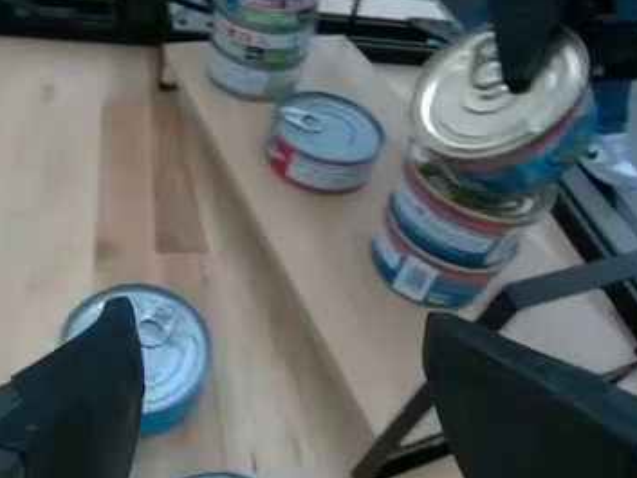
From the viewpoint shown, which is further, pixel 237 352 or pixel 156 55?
pixel 156 55

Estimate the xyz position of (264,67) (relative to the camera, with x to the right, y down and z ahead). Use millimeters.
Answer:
(-45, -139, 471)

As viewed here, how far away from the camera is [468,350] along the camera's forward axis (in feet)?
0.306

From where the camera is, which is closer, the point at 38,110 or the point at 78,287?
the point at 78,287

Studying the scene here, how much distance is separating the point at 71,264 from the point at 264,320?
0.456 ft

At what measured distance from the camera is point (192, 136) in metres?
0.516

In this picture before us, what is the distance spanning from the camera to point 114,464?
0.086 metres

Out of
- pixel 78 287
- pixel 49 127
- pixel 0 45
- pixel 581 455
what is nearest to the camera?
pixel 581 455

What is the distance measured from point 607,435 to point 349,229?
34.8cm

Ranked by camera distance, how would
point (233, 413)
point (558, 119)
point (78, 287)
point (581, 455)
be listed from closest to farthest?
point (581, 455) < point (558, 119) < point (233, 413) < point (78, 287)

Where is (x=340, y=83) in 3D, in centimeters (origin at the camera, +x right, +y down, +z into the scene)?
(1.8, -14.3, 54.7)

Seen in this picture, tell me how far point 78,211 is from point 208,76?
0.168m

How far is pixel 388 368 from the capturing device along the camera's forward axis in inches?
13.50

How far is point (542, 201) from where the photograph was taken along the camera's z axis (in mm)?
335

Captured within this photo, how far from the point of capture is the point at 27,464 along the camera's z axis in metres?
0.057

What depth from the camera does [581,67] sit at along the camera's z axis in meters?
0.300

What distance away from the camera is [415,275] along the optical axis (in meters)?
0.366

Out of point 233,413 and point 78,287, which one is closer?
point 233,413

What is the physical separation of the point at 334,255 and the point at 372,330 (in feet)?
0.199

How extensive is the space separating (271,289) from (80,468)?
34.8 centimetres

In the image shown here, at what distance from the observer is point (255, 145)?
453 mm

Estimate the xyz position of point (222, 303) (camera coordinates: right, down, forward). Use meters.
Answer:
(-0.066, 0.045, 0.398)

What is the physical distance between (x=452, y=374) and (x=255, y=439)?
264 millimetres
